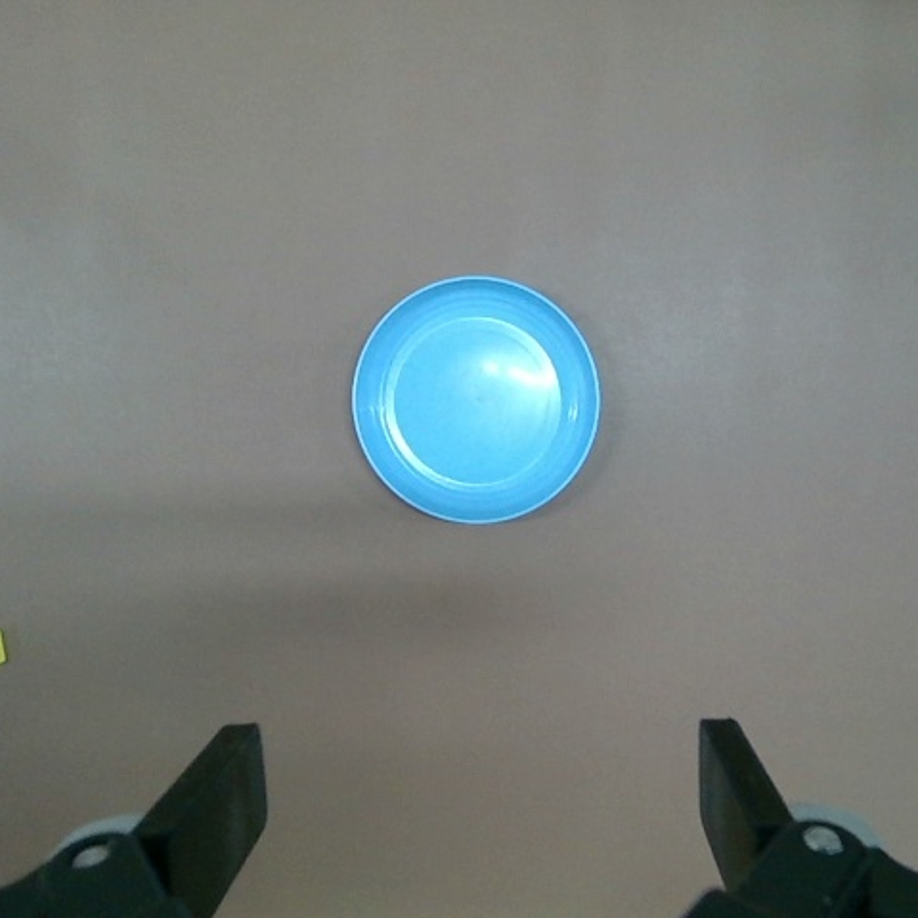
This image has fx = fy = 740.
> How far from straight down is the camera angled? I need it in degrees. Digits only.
7
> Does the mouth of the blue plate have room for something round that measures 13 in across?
No
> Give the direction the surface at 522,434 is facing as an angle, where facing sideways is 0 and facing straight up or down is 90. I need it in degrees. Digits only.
88
